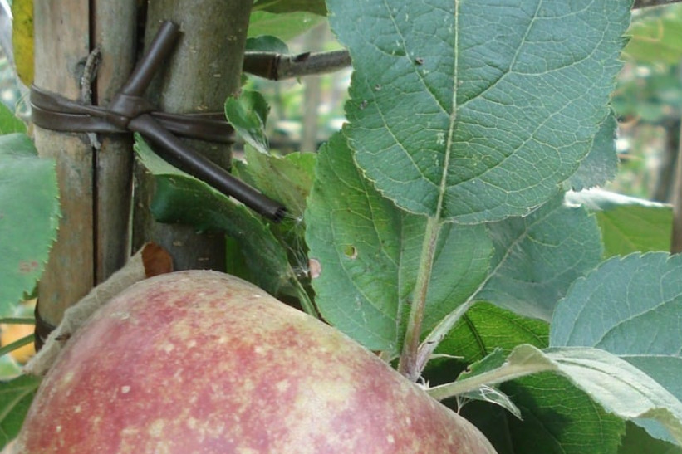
**gripper aperture needed for the leaf petiole near 419,303, in cm? Use a full sentence.**
Width-wise, the leaf petiole near 419,303 comes in at 0.2 centimetres.

**I need the width of the twig near 295,64. Report lengths in cm. Use a full sentence.**
The physical width of the twig near 295,64 comes out to 0.4 centimetres.

**From the camera, how far is the green leaf near 544,428, in cm? Use a full sentence.**
In camera coordinates, the green leaf near 544,428 has a depth of 26.6 centimetres.

